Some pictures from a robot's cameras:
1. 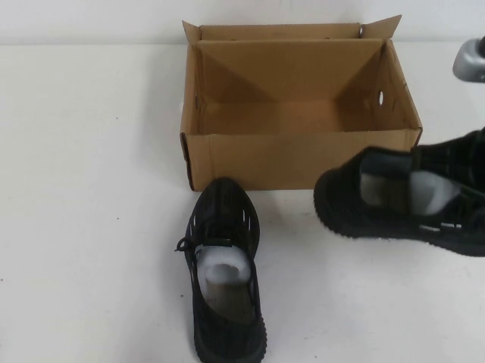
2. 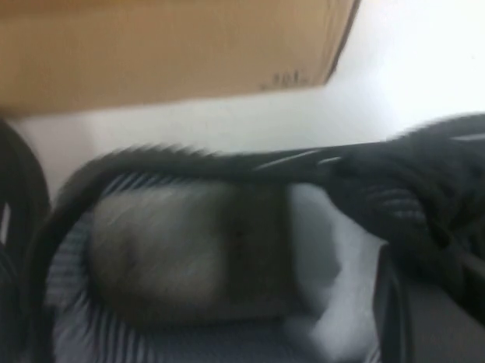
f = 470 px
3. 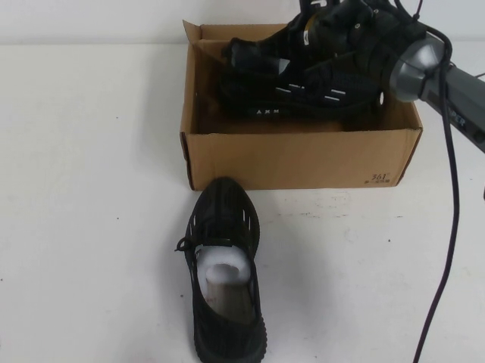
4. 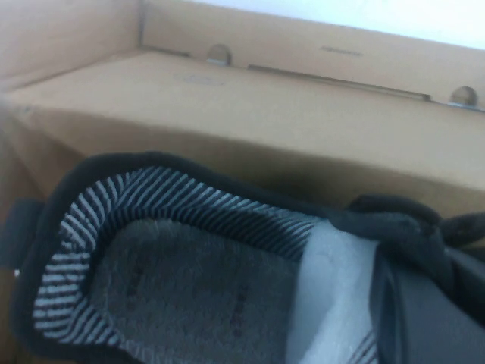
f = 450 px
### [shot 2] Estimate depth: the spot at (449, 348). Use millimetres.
71

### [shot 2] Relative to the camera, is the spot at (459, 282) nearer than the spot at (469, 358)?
no

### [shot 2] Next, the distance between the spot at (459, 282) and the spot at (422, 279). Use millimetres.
7

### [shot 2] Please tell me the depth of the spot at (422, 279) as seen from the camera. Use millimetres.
95

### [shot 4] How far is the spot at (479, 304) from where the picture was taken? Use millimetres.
86

